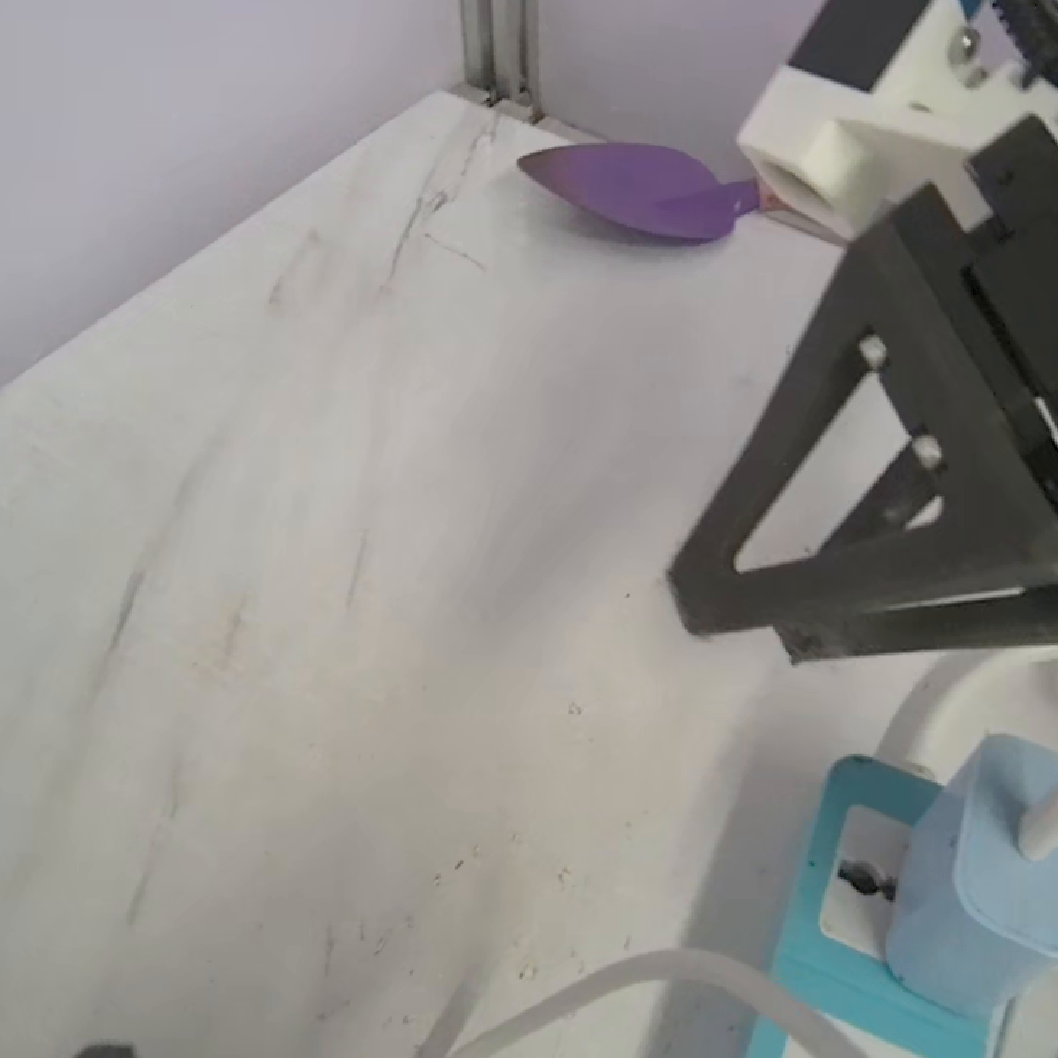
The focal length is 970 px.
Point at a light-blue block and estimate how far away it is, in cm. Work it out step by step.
Pixel: (996, 915)
Opposite edges: (966, 1014), (1038, 746)
Span in pixels = √((1038 − 966)² + (1014 − 746)²) = 278 px
Physical span ≈ 6.0 cm
Depth = focal length × physical span / span in pixels = 970 × 6.0 / 278 = 20.9 cm
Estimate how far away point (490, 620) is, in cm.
32.6
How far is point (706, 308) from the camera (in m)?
0.436
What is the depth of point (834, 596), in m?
0.189
